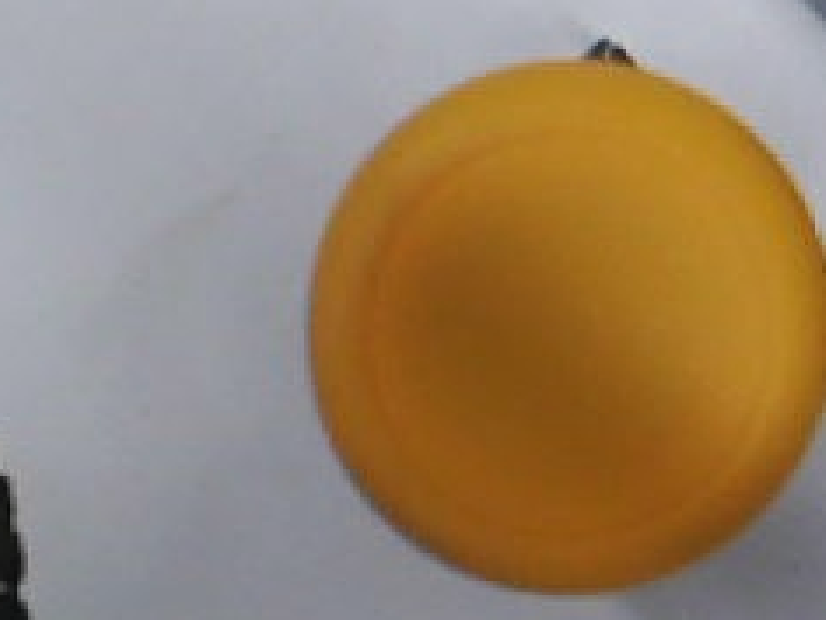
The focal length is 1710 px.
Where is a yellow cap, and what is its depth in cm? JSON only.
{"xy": [572, 288], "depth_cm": 12.1}
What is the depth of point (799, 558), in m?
0.20
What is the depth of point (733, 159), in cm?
12.2
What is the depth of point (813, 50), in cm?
19.7
